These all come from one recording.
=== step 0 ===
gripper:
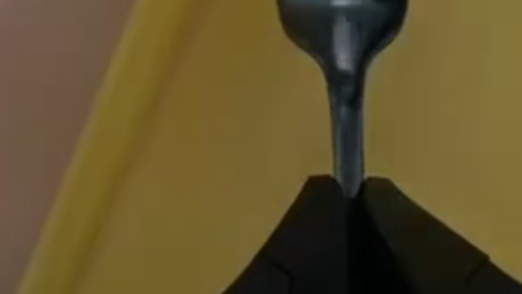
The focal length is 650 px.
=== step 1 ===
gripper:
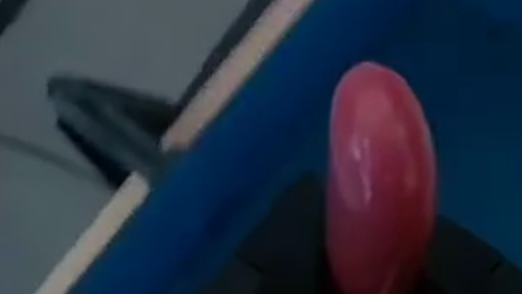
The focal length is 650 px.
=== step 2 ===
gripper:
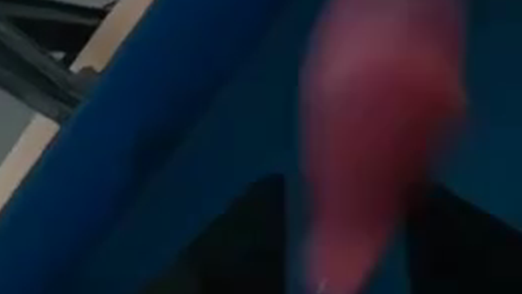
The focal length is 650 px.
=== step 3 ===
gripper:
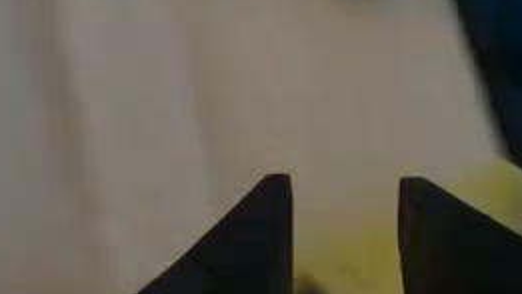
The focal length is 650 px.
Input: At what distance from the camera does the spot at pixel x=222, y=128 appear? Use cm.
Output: 27
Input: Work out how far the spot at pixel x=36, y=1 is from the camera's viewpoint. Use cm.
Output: 26
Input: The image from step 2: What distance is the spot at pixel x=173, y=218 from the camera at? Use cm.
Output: 24
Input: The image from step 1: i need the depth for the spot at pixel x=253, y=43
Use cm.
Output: 31
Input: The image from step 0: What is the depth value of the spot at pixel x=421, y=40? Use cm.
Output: 18
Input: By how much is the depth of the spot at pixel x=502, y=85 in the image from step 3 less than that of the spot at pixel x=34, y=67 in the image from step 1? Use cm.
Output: 112
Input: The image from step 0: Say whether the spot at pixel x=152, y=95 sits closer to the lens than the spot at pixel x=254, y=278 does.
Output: no
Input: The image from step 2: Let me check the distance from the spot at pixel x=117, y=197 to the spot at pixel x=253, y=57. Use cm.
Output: 7
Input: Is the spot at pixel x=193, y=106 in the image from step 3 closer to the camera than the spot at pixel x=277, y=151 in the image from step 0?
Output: no
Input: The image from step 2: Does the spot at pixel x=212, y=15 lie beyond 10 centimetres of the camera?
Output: yes
